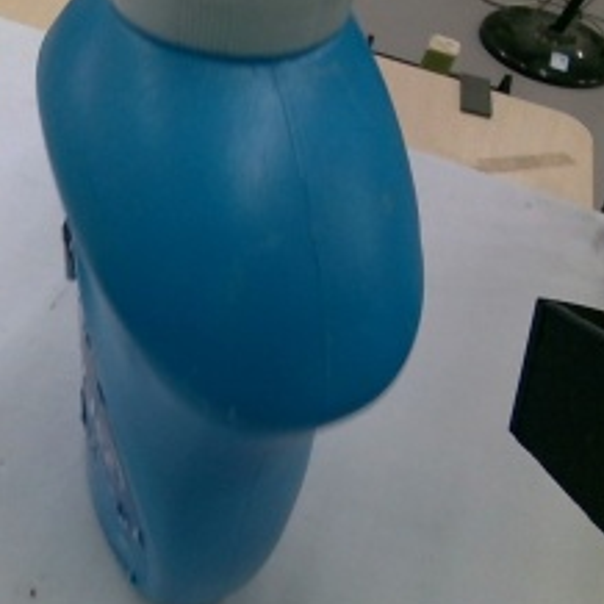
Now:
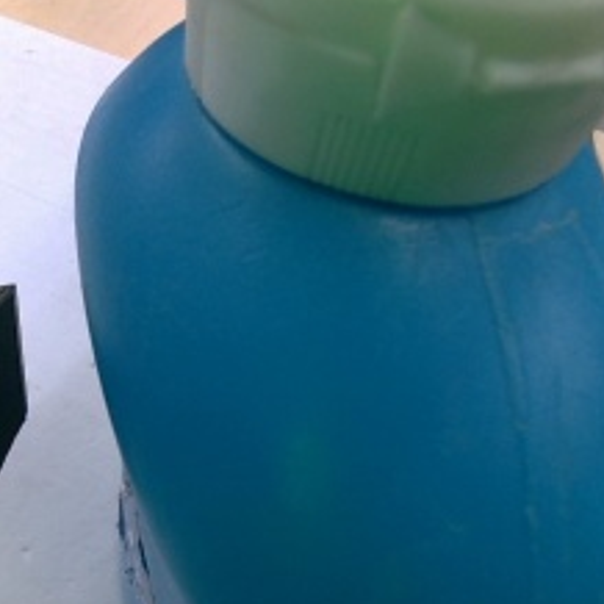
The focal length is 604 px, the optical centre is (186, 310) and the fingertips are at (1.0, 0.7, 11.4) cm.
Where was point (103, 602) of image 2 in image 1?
[74, 501]
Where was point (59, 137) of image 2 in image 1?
[7, 109]
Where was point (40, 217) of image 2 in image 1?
out of view
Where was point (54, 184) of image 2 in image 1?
[6, 151]
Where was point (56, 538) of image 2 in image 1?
[29, 452]
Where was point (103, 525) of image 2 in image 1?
[69, 439]
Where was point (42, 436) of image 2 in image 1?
[9, 370]
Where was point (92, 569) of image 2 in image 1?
[62, 475]
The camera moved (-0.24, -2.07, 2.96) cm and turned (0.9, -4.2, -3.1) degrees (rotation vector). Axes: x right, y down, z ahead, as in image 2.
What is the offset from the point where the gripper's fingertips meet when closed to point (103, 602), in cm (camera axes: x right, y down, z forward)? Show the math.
Match in image 1: (74, 501)
Lens distortion: small
Without the rotation = (74, 501) rotated by (-0.9, 4.2, 3.1) degrees = (108, 504)
Disparity in y = 504 - 602 = -98 px
Pixels from centre = 504 - 310 = 194 px
Depth = (focal length * move down - pixels from centre * move ahead) / disparity = (604 * (-2.07) - 194 * 2.96) / (-98) = (-1250.28 - 574.24) / (-98) = -1824.52 / (-98) = 18.6 cm
Right of the camera = (x - centre x) * depth / focal length = (103 - 186) * 18.6 / 604 = -2.6 cm
Down from the camera = (y - centre y) * depth / focal length = (602 - 310) * 18.6 / 604 = 9.0 cm
Offset = (right, down, depth) - fingertips = (-2.6, 9.0, 18.6) - (1.0, 0.7, 11.4) = (-3.6, 8.3, 7.2) cm
Between the fingers? no
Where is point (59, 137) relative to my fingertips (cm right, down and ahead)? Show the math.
Match in image 1: (7, 109)
Lens distortion: small
Without the rotation = (7, 109) rotated by (-0.9, 4.2, 3.1) degrees = (66, 115)
Disparity in y = 115 - 137 = -22 px
Pixels from centre = 115 - 310 = -195 px
Depth = (focal length * move down - pixels from centre * move ahead) / disparity = (604 * (-2.07) - (-195) * 2.96) / (-22) = (-1250.28 - (-577.2)) / (-22) = -673.08 / (-22) = 30.6 cm
Right of the camera = (x - centre x) * depth / focal length = (59 - 186) * 30.6 / 604 = -6.4 cm
Down from the camera = (y - centre y) * depth / focal length = (137 - 310) * 30.6 / 604 = -8.8 cm
Offset = (right, down, depth) - fingertips = (-6.4, -8.8, 30.6) - (1.0, 0.7, 11.4) = (-7.4, -9.5, 19.2) cm
Between the fingers? no
